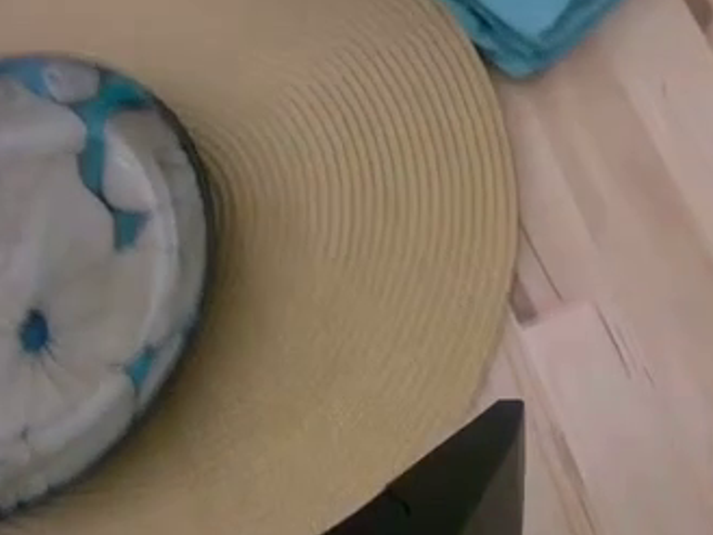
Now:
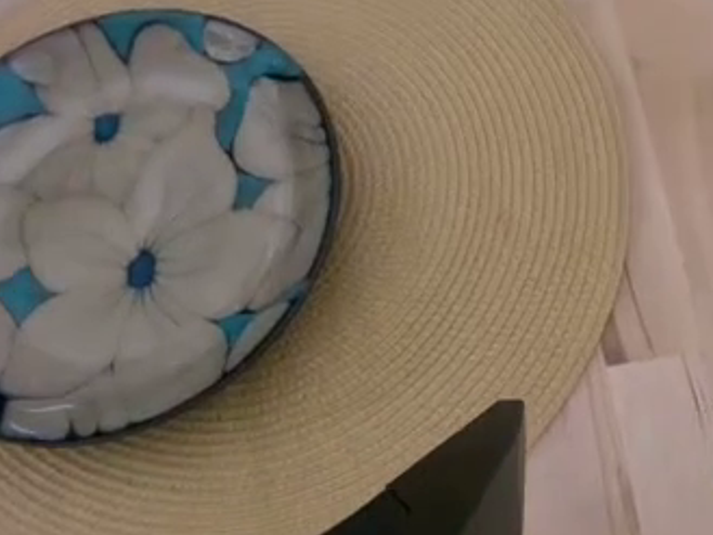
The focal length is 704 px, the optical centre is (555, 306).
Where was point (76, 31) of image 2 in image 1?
out of view
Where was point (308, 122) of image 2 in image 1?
[169, 146]
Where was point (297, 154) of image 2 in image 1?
[168, 181]
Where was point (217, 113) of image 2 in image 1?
[78, 156]
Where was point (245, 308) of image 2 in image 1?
[146, 346]
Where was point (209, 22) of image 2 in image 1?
[45, 64]
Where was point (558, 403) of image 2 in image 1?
[479, 375]
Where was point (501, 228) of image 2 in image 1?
[389, 211]
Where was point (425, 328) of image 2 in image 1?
[333, 327]
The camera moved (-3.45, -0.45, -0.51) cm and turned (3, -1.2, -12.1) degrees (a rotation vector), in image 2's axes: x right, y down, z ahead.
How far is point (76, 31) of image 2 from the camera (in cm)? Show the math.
In image 1: out of view, so can't triangulate
Depth ≈ 34.3 cm
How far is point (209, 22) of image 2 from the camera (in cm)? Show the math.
In image 1: (45, 64)
Lens distortion: too large to triangulate
Depth ≈ 34.1 cm
